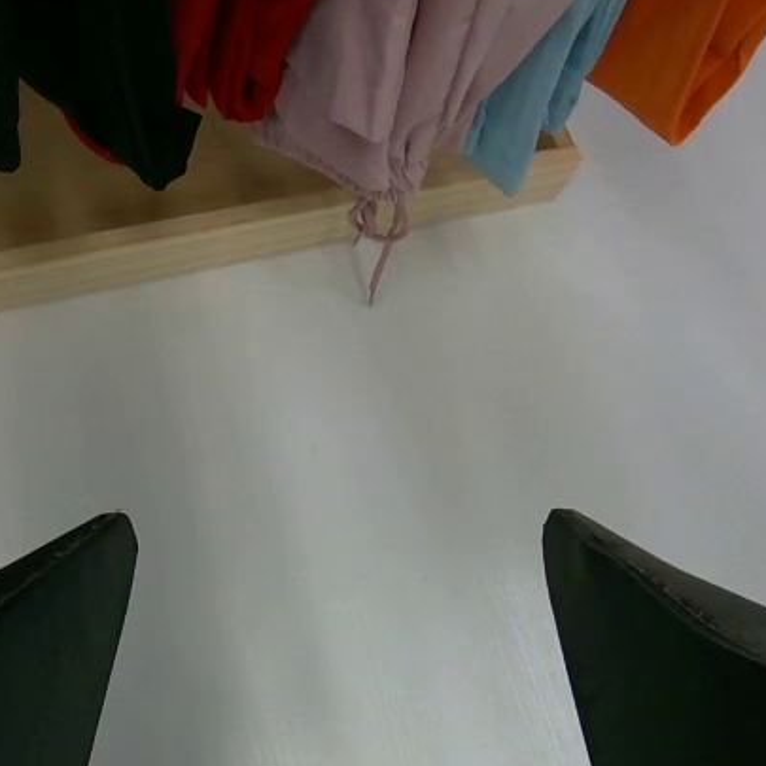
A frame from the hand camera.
- What's the horizontal offset of the orange cloth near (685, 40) from the tool tip in this view? A rough figure will do. Reply in plain English.
- For the orange cloth: 18 centimeters to the right.
- By how much should the gripper move forward to bring its tips level with the orange cloth? A rough figure will do. Reply in plain English.
- Close to 31 centimeters.
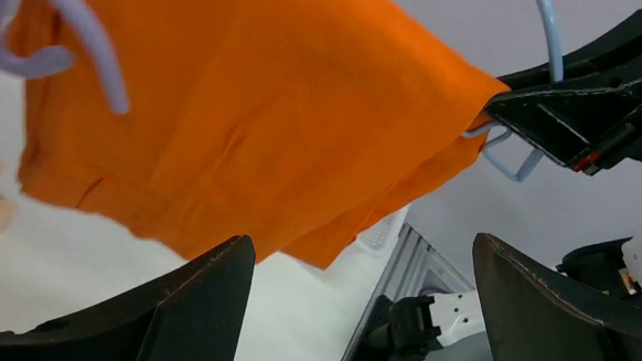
- What's the horizontal offset of the orange cloth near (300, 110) from the tool tip in this view? A rough figure will do. Reply in plain English.
- For the orange cloth: 4 centimeters to the left.
- By how much should the gripper move forward to bring its tips level with the orange cloth? A rough figure will do. Reply in plain English.
- Close to 13 centimeters.
